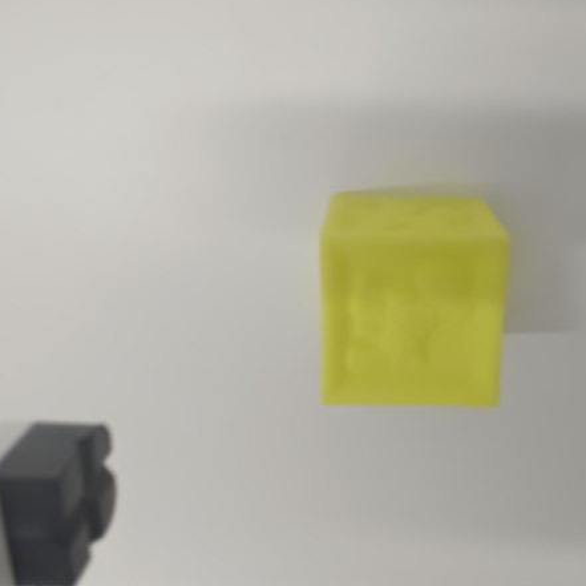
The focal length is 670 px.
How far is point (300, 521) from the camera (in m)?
0.276
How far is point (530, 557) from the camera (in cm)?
28.0
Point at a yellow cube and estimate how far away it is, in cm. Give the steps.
Position in the image: (412, 300)
Edges: (321, 296), (507, 300)
Span in the image = sqrt((507 - 321)^2 + (300 - 296)^2) = 186 px
True span: about 5.3 cm
Distance = focal length * true span / span in the image = 670 * 5.3 / 186 = 19.1 cm
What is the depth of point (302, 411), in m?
0.261
